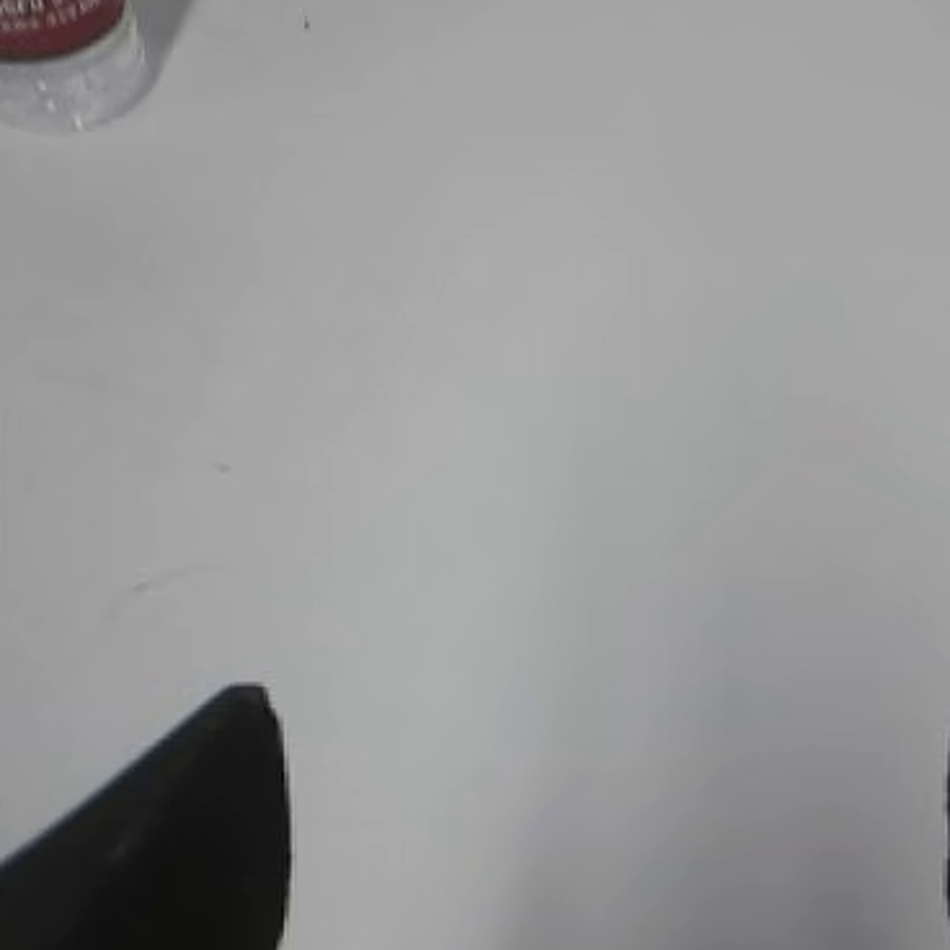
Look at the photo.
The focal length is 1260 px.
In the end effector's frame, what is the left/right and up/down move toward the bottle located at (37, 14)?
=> You'd move 18.9 cm to the left and 4.4 cm up.
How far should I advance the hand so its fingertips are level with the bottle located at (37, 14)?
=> About 36.4 cm, forward only.
